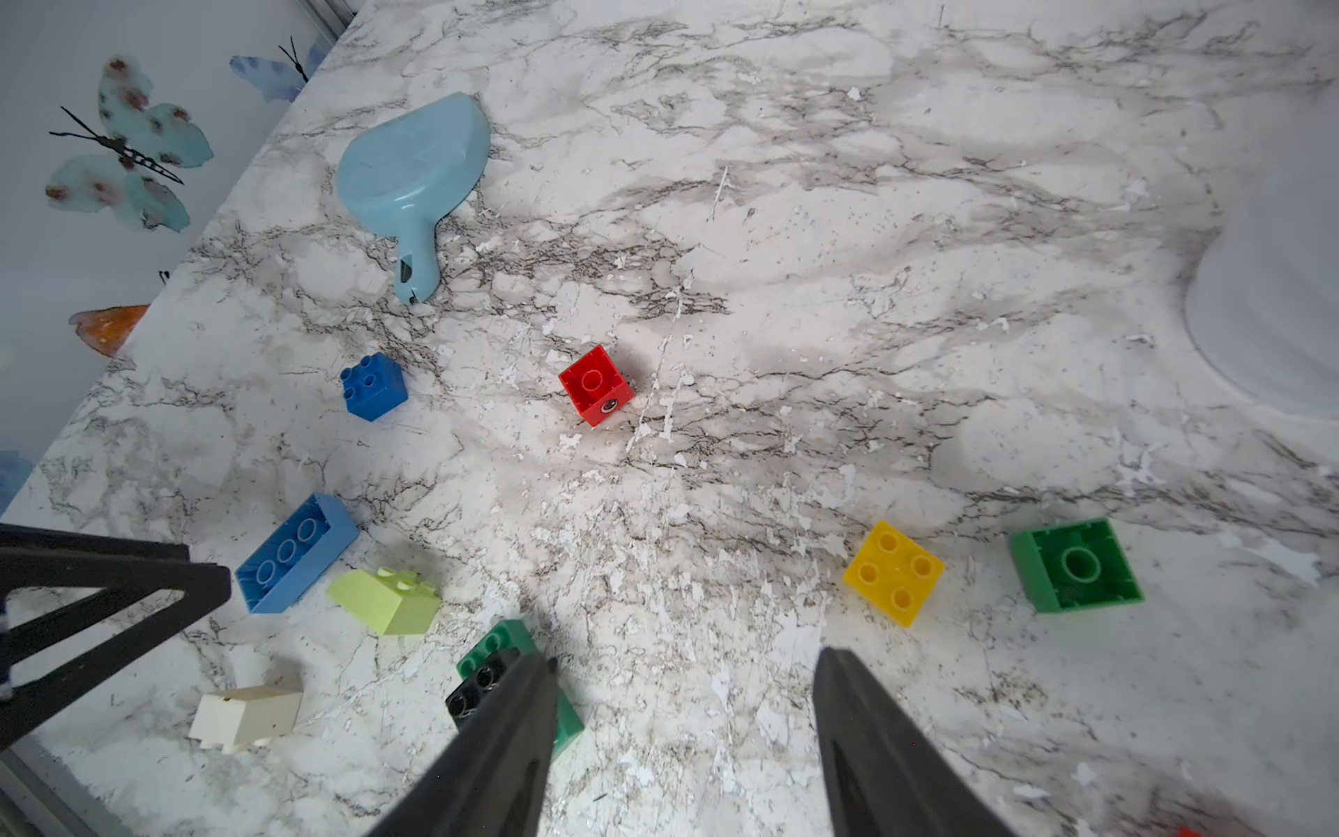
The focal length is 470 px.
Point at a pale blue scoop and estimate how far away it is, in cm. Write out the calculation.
Location: (411, 167)
Edge pixels: (369, 231), (484, 164)
Apparent size = √((484 - 369)² + (231 - 164)²) = 133 px
Physical size ≈ 10.9 cm
Depth = focal length · physical size / apparent size = 470 · 10.9 / 133 = 38.5 cm
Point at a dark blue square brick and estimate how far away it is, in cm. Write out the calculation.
Location: (374, 381)
Edge pixels: (358, 362), (388, 410)
Apparent size = √((388 - 358)² + (410 - 362)²) = 57 px
Physical size ≈ 3.7 cm
Depth = focal length · physical size / apparent size = 470 · 3.7 / 57 = 30.5 cm
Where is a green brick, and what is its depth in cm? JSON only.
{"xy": [1071, 565], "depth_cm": 20.0}
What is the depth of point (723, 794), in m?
0.211
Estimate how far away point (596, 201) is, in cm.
35.7
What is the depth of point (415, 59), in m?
0.486
